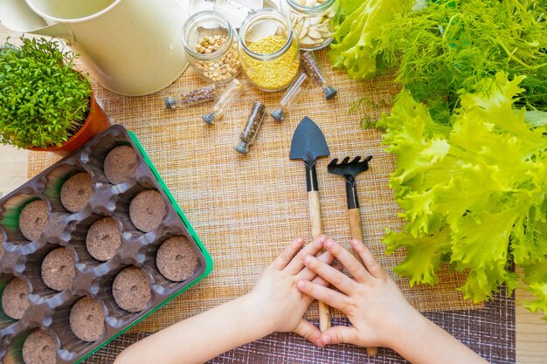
[INFO] depth at the glass test tube at pixel 191,97: 27.3 inches
[INFO] d(the jar of yellow corn kernels at pixel 268,50, the glass test tube at pixel 191,97): 3.7 inches
[INFO] lens-to-jar of round beige seeds at pixel 211,46 distance: 26.7 inches
[INFO] measured depth of the terracotta pot at pixel 85,131: 24.9 inches
[INFO] depth to the jar of yellow corn kernels at pixel 268,50: 26.3 inches
[INFO] distance from the small garden trowel at pixel 310,153 to the terracotta pot at pixel 85,131: 8.6 inches
[INFO] the small garden trowel at pixel 310,153 camera distance: 26.2 inches
[INFO] the surface at 333,305 range from camera: 25.1 inches
